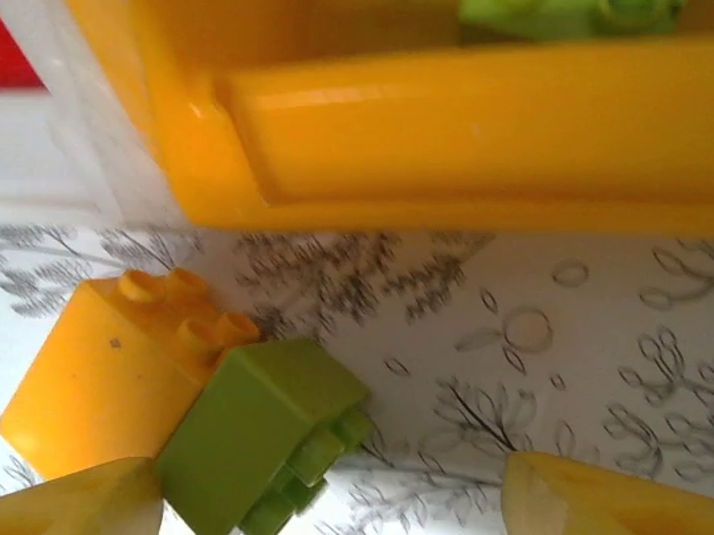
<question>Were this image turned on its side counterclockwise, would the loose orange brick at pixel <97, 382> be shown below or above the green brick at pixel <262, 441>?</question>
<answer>below</answer>
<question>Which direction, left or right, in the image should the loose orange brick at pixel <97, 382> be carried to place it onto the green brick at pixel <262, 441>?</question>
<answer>right</answer>
